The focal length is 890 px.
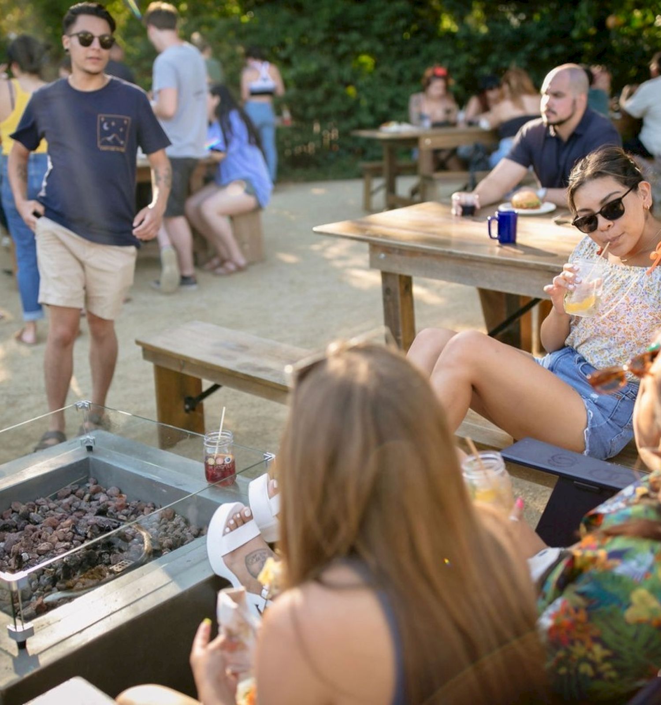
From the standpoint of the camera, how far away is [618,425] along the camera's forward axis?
104 inches

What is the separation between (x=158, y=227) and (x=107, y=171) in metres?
0.32

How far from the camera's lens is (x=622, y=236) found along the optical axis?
9.20ft

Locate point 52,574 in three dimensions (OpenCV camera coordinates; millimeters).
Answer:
(-695, 554, 2215)

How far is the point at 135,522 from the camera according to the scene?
7.26ft

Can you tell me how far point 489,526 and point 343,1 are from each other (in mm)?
13156

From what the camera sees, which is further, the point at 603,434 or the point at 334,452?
the point at 603,434

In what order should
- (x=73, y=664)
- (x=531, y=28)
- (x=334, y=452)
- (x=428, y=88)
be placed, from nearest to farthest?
1. (x=334, y=452)
2. (x=73, y=664)
3. (x=428, y=88)
4. (x=531, y=28)

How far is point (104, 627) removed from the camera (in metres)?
2.09

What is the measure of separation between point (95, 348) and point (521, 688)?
9.74 feet

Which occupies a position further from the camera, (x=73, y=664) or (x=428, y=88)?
(x=428, y=88)

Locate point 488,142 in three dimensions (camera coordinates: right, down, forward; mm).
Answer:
(1547, -2060, 8688)

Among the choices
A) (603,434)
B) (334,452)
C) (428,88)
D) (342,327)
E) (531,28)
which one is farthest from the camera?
(531,28)

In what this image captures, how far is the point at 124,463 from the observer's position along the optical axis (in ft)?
9.55

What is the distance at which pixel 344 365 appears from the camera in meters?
1.28

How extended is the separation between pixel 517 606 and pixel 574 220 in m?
1.77

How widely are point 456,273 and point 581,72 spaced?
1.50m

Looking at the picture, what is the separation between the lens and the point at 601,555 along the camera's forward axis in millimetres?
1482

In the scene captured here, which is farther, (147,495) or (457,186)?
(457,186)

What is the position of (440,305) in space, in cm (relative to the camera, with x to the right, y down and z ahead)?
(74, -32, 600)

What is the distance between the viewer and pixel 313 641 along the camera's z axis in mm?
1245

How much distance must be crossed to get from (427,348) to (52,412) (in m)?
1.40

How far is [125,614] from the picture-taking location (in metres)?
2.13
